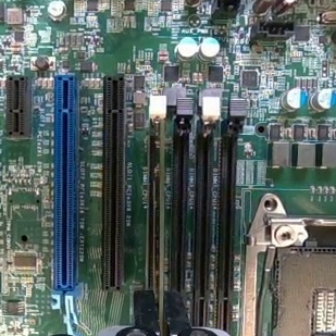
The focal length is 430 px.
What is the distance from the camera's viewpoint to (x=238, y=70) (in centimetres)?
19.2

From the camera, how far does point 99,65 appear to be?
18.8 centimetres

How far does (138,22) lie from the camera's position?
0.189m

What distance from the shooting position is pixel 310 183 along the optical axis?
0.636 feet

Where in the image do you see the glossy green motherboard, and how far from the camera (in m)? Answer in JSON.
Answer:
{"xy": [28, 214], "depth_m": 0.186}

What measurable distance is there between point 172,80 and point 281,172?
62 mm

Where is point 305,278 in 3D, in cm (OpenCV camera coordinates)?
(6.0, 4.9, 19.3)

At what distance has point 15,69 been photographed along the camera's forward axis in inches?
7.28

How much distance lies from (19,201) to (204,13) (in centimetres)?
11.6

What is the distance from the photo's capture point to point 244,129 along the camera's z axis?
19.2 centimetres

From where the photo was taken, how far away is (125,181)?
188 millimetres

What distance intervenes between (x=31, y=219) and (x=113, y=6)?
10.0cm

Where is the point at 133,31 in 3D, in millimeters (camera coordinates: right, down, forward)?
(-15, -59, 188)

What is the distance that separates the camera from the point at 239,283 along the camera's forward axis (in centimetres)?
19.1
